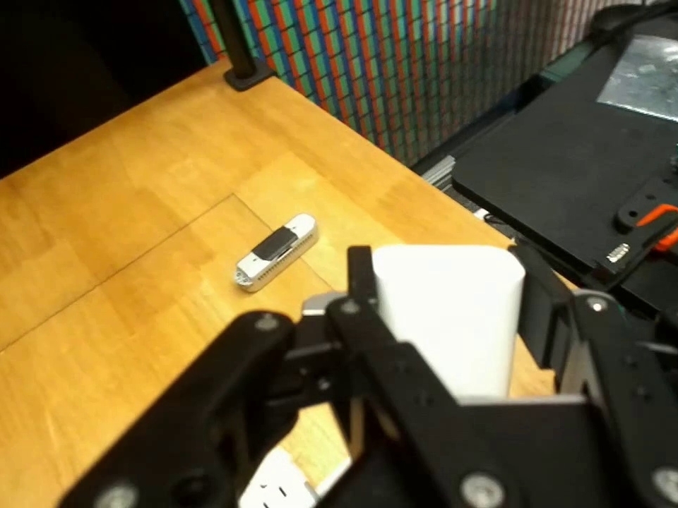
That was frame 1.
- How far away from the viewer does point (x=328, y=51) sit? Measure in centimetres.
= 97.1
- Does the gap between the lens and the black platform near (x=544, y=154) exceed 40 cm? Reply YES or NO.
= YES.
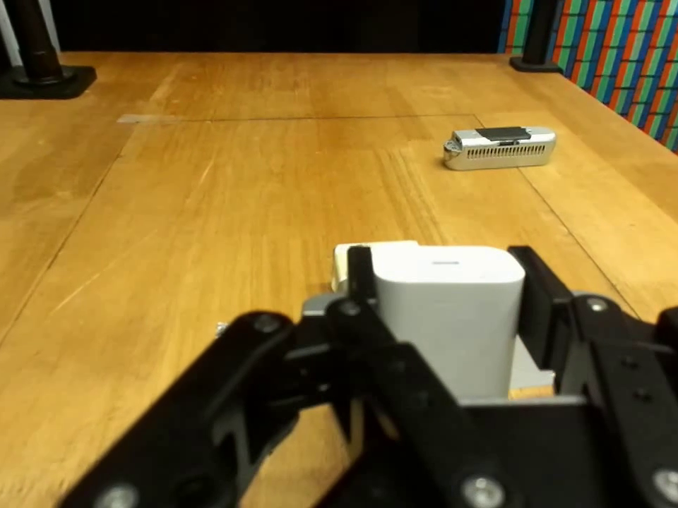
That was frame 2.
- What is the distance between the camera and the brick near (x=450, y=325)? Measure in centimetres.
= 14.7
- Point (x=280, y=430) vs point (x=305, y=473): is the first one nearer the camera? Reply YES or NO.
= YES.
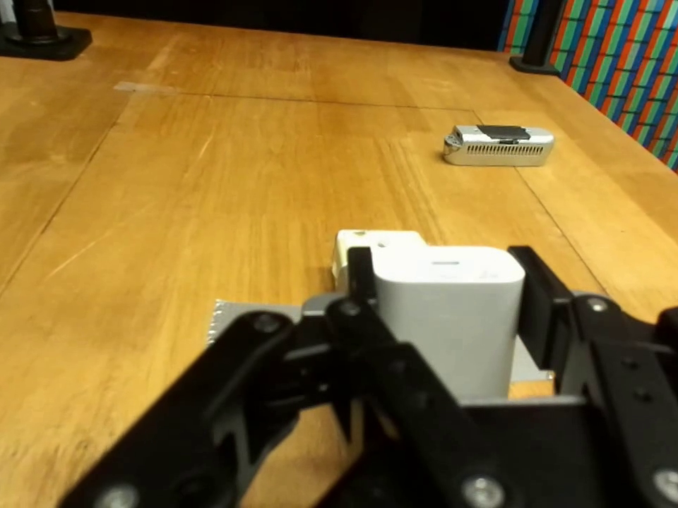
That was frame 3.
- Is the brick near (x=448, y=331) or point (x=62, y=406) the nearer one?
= brick near (x=448, y=331)
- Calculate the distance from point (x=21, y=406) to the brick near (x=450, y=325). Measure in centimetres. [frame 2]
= 18.1
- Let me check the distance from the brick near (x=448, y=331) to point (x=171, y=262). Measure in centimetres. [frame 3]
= 17.8
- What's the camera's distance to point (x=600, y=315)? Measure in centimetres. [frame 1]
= 11.5
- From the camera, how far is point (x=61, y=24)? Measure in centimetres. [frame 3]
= 60.4
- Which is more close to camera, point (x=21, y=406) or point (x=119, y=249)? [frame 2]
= point (x=21, y=406)
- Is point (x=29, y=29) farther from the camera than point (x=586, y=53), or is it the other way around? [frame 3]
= point (x=586, y=53)
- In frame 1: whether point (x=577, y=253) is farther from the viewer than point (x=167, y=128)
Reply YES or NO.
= NO.
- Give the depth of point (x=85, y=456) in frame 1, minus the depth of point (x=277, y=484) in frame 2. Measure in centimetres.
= 20.9
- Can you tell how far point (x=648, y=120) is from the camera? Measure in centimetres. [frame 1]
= 49.9
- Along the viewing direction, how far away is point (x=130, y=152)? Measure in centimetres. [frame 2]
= 42.2
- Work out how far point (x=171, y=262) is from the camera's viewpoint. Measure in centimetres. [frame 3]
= 27.8
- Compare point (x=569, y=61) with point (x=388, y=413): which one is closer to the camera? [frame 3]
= point (x=388, y=413)
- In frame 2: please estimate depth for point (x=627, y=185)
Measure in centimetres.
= 38.1
